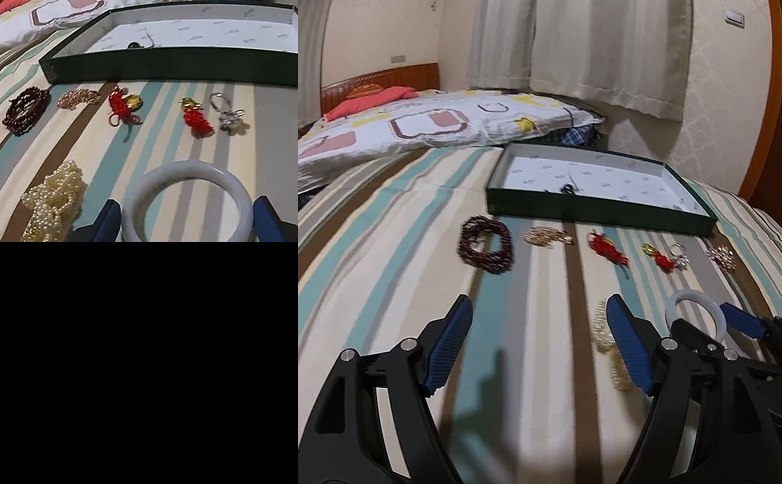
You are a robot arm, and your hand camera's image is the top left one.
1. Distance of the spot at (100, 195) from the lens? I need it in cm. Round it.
14
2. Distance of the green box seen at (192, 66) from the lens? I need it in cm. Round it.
22
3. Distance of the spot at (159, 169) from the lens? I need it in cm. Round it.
14
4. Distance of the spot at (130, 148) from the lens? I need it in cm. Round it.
17
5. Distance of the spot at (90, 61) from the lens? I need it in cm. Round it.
25
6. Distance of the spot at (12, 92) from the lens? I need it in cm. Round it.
30
